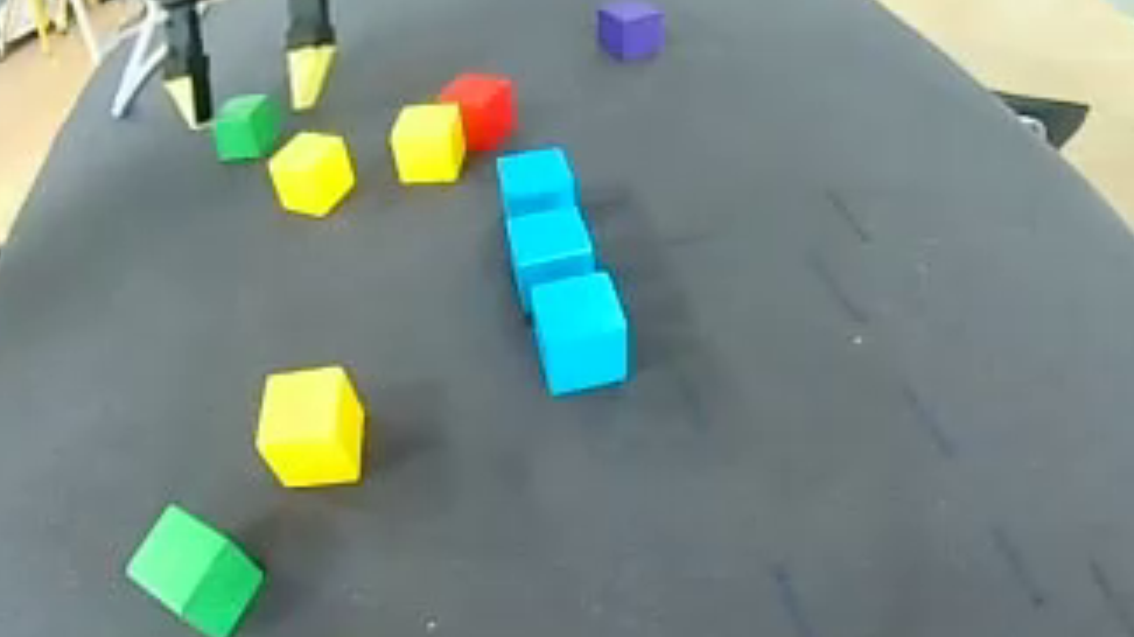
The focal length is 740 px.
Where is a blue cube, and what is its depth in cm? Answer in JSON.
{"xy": [579, 309], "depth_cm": 26.1}
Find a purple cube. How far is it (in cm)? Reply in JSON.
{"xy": [628, 22], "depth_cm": 41.1}
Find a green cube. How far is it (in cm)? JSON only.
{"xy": [183, 565], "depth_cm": 19.8}
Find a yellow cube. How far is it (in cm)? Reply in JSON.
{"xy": [309, 414], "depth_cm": 23.3}
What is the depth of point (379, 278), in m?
0.31
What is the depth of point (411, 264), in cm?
31.9
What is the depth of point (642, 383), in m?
0.28
